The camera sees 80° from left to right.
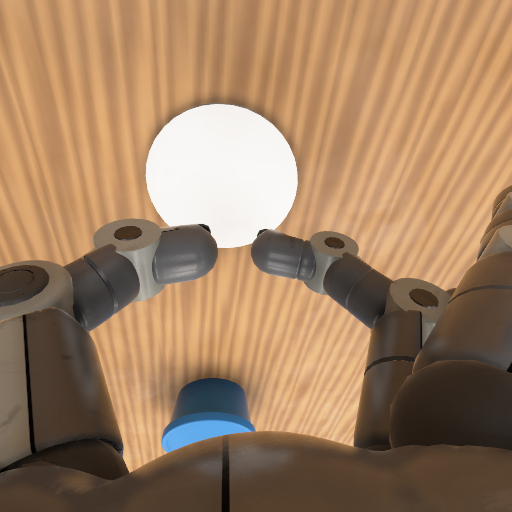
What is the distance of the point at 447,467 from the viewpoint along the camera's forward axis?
1.40 inches

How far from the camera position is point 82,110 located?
189 mm

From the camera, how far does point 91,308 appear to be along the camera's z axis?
0.334ft

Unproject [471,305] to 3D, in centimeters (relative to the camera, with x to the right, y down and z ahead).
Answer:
(4.4, 1.0, 6.3)

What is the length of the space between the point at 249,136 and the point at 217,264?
111mm

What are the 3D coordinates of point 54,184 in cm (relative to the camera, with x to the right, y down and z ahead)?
(-14.1, -5.0, 21.5)

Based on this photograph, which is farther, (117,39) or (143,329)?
(143,329)

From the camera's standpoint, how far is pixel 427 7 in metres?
0.17

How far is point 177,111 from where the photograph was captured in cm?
19.2

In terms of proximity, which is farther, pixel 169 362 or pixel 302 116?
pixel 169 362

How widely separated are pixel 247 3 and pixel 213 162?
0.09m

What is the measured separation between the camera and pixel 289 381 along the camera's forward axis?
0.38 m

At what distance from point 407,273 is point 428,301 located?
7.70 inches

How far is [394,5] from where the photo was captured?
168 mm

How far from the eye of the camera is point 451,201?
0.24 meters

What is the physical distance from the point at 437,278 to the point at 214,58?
0.26 meters

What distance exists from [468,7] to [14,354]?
10.11 inches

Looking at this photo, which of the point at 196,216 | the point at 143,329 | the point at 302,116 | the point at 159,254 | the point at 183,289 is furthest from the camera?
the point at 143,329

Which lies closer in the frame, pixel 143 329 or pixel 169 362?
pixel 143 329

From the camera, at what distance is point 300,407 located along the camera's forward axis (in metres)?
0.41

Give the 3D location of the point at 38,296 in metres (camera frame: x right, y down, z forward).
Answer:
(-0.063, 0.012, 0.089)

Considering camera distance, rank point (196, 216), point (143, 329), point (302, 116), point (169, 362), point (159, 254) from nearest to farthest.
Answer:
point (159, 254)
point (302, 116)
point (196, 216)
point (143, 329)
point (169, 362)

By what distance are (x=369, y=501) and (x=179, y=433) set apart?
0.35 metres
